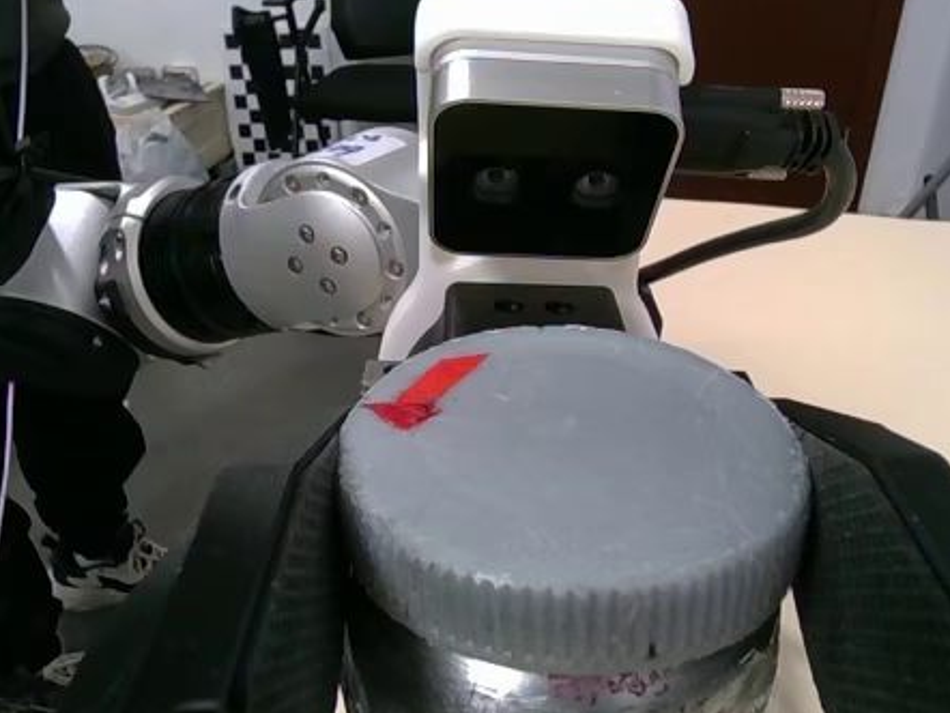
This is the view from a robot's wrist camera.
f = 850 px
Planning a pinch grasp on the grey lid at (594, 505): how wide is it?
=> ~4.5 centimeters
